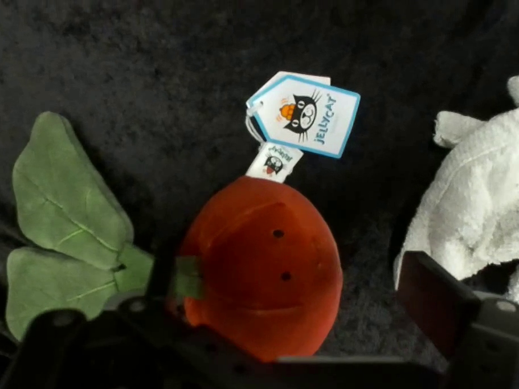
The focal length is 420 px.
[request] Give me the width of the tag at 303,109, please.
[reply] 33 mm
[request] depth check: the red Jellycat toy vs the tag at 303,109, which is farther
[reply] The tag
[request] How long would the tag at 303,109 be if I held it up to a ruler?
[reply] 52 mm
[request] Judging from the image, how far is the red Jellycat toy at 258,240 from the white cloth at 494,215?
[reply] 110 mm
